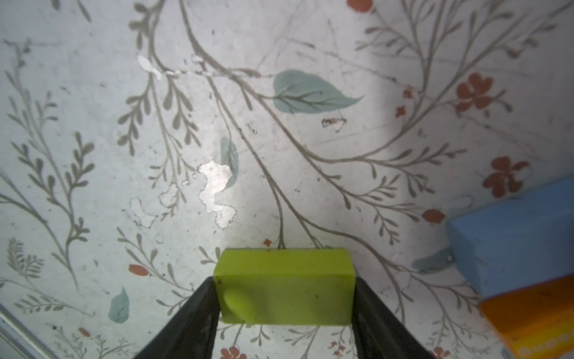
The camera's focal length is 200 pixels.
Question: Camera's view: is leftward or rightward the way to push the lime-green block at x=284, y=287 so it ends up touching the blue block at x=513, y=240?
Answer: Rightward

Question: If the blue block at x=513, y=240 were pushed a little toward the right edge of the frame, would it get farther from the centre?
Answer: Yes

